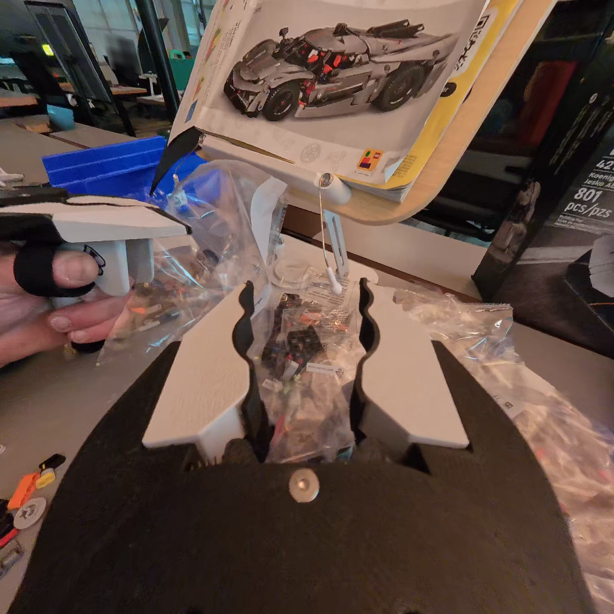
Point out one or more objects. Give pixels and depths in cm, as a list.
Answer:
- black set box (564,199): 25.1 cm
- blue bin (106,162): 57.2 cm
- instruction booklet (332,83): 22.7 cm

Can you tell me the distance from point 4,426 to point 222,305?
11.80 inches

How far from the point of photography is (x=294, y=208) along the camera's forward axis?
1.916ft

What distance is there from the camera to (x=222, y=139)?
283mm

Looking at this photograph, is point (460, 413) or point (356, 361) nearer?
point (460, 413)

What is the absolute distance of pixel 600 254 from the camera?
257 mm

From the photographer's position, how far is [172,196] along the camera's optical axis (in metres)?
0.20

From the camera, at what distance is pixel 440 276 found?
0.41 metres

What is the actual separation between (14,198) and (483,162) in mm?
1272

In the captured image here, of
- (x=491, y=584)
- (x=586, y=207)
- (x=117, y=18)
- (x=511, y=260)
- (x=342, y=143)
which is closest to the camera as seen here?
(x=491, y=584)

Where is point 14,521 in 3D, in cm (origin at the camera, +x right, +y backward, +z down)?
(-21.3, -18.7, 15.6)

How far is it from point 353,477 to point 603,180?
344mm

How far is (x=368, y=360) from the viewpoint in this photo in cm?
8.3

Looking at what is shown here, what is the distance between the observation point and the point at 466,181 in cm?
103.3

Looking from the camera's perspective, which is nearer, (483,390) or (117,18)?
(483,390)

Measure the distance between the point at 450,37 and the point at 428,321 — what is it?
0.746ft

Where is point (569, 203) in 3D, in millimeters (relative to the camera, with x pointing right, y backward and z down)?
(256, -251, -101)

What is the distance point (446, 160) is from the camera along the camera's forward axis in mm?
186
